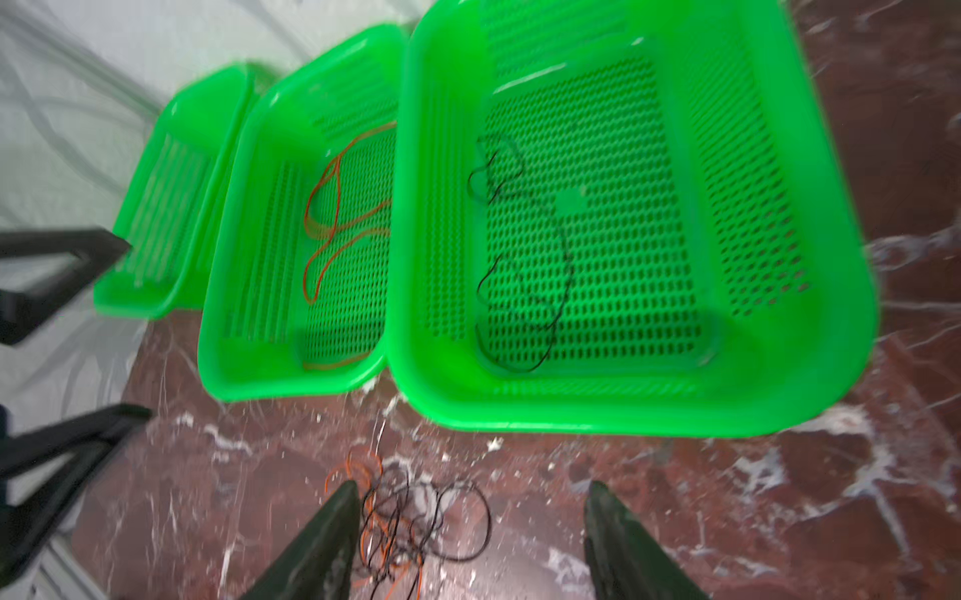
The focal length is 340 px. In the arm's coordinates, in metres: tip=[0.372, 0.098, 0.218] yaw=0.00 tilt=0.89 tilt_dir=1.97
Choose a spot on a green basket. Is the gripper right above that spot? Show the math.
Green basket: pixel (615, 148)
Spot straight below the gripper: (576, 449)
Error right in the image ≈ 0.065 m
Error up in the image ≈ 0.247 m
Image right, in the arm's axes = (cos(yaw), sin(yaw)) = (cos(0.00), sin(0.00)) = (1.000, 0.000)
Image up, in the arm's axes = (-sin(yaw), cos(yaw)) = (0.000, 1.000)
Move = error right × image right + error up × image up = 0.065 × (1.000, 0.000) + 0.247 × (0.000, 1.000) = (0.065, 0.247) m
Target = tip + move = (0.372, 0.098) + (0.065, 0.247) = (0.437, 0.345) m
Distance to move = √(0.065² + 0.247²) = 0.255 m
Lined up (within 0.02 m)? 0.255 ≥ 0.02, so no
